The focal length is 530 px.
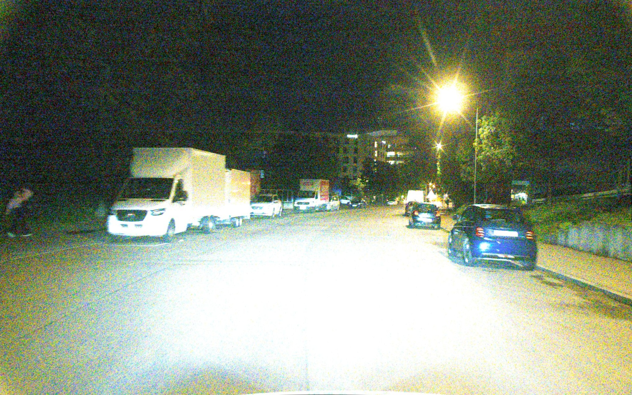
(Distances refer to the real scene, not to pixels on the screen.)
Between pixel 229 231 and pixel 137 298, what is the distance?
53.7 feet

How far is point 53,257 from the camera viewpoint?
13374mm

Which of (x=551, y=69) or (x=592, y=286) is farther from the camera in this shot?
(x=551, y=69)

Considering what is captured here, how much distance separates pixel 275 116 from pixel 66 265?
90.4 ft

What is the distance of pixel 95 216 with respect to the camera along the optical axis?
25031 millimetres

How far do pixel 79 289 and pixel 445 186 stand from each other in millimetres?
53963

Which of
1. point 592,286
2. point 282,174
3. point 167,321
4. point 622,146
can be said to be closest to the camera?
point 167,321

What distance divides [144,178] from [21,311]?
1162 centimetres

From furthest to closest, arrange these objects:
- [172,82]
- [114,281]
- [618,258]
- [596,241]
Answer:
1. [172,82]
2. [596,241]
3. [618,258]
4. [114,281]

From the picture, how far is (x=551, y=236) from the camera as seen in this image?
19782 millimetres

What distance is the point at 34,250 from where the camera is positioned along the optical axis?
14.6 metres

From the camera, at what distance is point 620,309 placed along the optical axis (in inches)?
335

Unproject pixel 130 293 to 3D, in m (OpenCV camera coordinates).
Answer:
(-2.99, 1.48, 8.31)

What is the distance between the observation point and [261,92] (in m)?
36.4

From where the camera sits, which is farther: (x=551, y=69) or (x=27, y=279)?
(x=551, y=69)

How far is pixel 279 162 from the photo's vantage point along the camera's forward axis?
60205mm

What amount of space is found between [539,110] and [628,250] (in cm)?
1237

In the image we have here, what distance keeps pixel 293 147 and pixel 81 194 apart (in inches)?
1494

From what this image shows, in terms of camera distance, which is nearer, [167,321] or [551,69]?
[167,321]

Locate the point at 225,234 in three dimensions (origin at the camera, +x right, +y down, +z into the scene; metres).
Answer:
(-3.96, 1.60, 21.96)

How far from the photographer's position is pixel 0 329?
19.9ft

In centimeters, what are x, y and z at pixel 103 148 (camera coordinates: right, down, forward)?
(-1022, -203, 2498)

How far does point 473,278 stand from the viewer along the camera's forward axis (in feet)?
36.6
